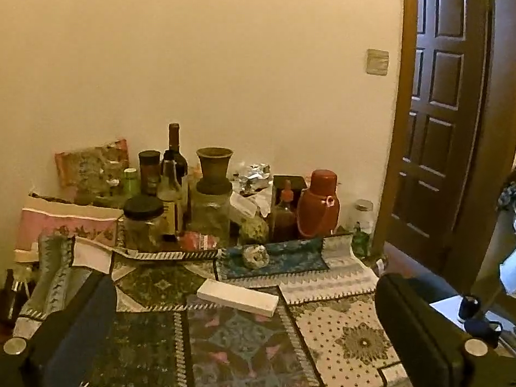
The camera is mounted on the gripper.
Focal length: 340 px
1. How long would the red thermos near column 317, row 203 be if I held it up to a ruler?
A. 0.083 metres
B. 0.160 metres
B
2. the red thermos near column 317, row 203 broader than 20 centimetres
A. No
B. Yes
A
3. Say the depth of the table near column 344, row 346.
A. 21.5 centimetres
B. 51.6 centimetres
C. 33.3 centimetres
B
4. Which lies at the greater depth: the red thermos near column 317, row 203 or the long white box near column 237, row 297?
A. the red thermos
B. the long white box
A
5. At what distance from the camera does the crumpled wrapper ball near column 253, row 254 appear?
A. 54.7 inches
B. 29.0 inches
B
